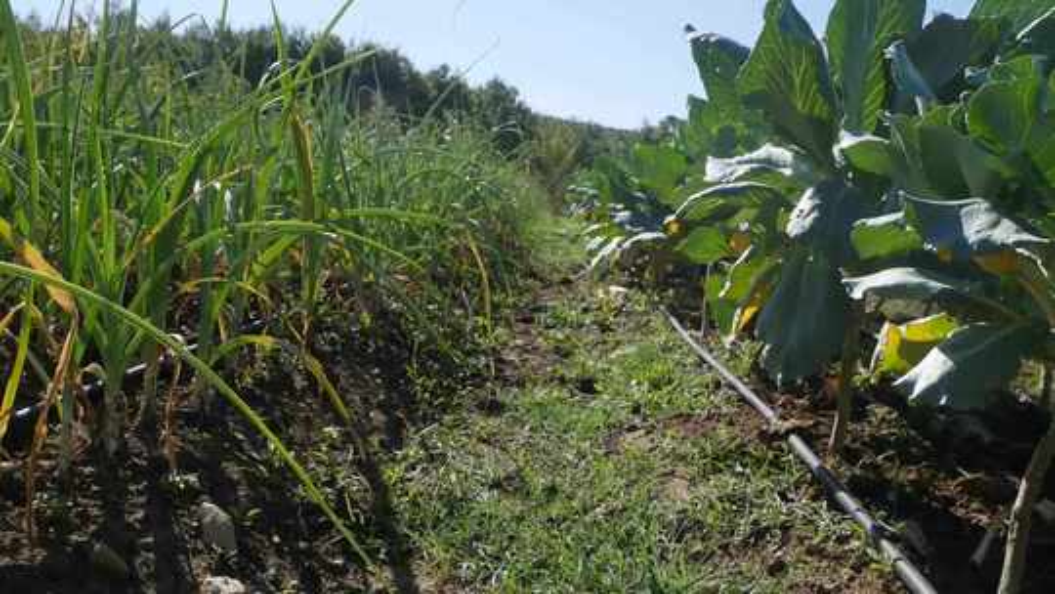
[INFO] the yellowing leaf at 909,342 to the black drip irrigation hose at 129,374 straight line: 1.25 m.
